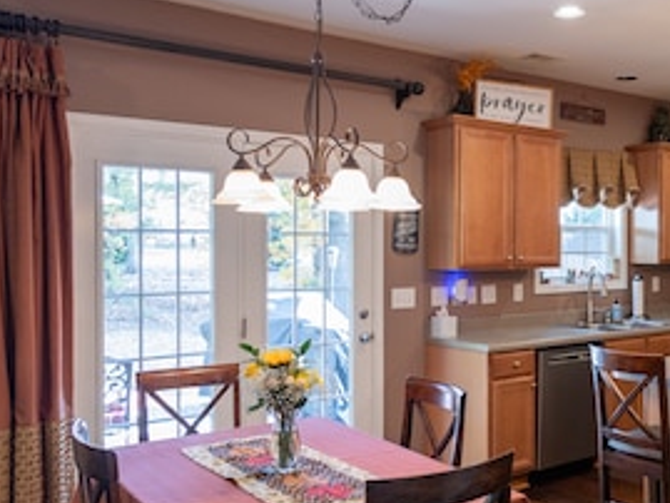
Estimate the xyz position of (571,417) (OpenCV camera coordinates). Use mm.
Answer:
(1534, 1077, 4763)

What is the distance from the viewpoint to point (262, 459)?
2764 millimetres

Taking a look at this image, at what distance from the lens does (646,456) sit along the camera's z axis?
10.1 feet

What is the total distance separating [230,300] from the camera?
13.9 feet

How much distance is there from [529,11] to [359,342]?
2.16 meters

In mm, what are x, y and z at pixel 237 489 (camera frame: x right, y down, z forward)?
(-281, 735, 2471)

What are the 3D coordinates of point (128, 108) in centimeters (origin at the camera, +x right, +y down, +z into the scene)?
(-96, -69, 399)

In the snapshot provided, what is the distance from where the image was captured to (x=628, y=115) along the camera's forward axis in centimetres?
592

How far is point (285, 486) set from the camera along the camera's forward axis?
245 cm

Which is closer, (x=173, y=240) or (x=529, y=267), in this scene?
(x=173, y=240)

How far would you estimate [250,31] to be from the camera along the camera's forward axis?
4288mm

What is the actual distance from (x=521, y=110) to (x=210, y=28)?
2.07m

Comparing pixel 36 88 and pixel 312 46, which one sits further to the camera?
pixel 312 46

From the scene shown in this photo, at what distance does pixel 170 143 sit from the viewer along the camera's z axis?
4.10m

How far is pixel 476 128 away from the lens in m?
4.78

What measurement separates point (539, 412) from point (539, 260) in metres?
1.06

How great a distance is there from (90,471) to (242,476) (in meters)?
0.54

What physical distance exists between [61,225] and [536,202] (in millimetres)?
2895

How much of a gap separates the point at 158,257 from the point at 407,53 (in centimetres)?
198

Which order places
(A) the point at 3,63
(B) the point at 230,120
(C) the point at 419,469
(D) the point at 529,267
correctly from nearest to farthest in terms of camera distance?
(C) the point at 419,469 < (A) the point at 3,63 < (B) the point at 230,120 < (D) the point at 529,267

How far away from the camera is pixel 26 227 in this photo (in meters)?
3.58

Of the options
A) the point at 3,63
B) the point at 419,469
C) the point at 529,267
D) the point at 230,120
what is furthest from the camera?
the point at 529,267

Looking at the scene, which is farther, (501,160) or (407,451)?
(501,160)
